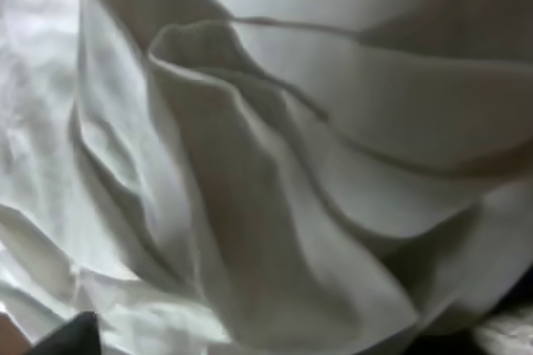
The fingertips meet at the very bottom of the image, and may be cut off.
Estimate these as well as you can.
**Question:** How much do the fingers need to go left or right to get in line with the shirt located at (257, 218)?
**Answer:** It comes to 0.4 cm to the right.

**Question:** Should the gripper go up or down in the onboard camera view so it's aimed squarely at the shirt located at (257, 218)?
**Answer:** Up.

